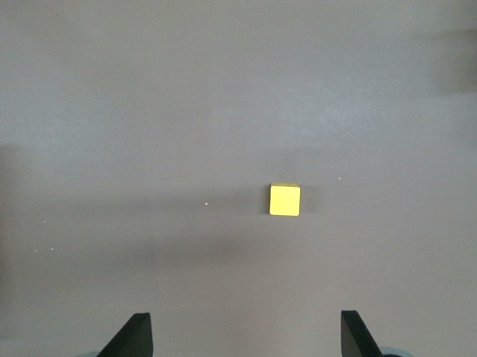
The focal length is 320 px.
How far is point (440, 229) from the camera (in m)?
0.59
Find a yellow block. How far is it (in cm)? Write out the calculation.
Pixel: (285, 195)
Endpoints: (284, 215), (285, 184)
Apparent size = sqrt((285 - 284)^2 + (215 - 184)^2) = 31 px
True size: about 5.3 cm
Distance = focal length * true size / apparent size = 320 * 5.3 / 31 = 54.7 cm
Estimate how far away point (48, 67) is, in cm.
56.4
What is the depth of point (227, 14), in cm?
54.2
